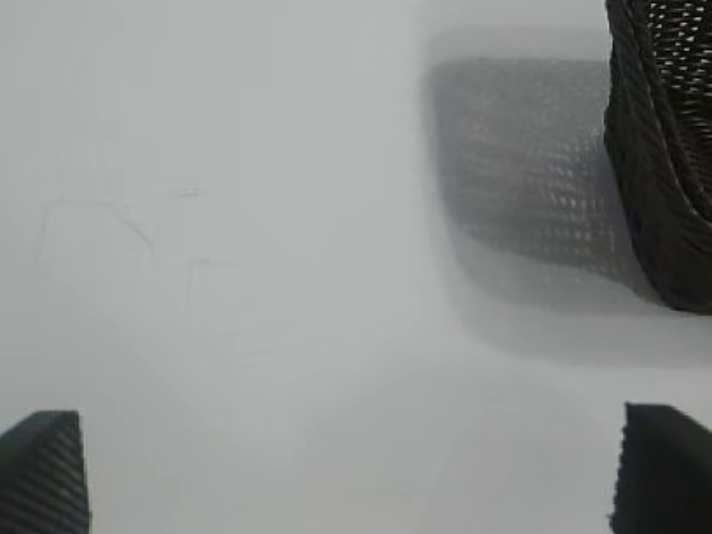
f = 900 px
Input: Between the point at (356, 170) and the point at (515, 526), what's closest to the camera?
Output: The point at (515, 526)
Input: Where along the depth axis is the point at (61, 112), counting from the camera? A rough figure will do.
Output: 49 centimeters
Input: Say how much deeper the point at (540, 177) sits than the point at (475, 430). A rough figure will do.
Output: 10 centimeters
Input: Check: the point at (365, 515) nearer than 50 centimeters to camera? Write 1 for yes and 0 for no.
Output: 1
